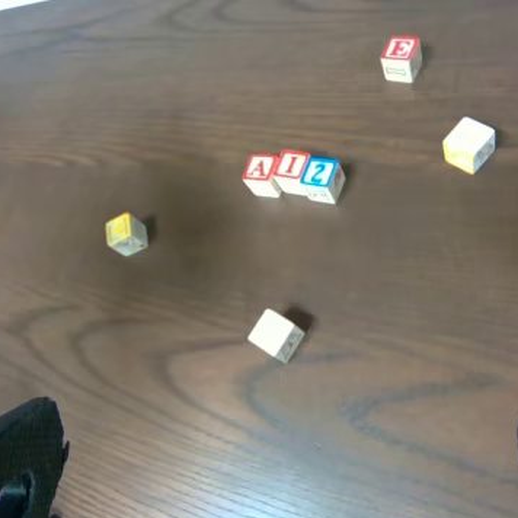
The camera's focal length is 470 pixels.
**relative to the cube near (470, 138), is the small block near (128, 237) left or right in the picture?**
Left.

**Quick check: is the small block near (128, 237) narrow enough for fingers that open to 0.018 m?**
No.

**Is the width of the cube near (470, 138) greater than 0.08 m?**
No.

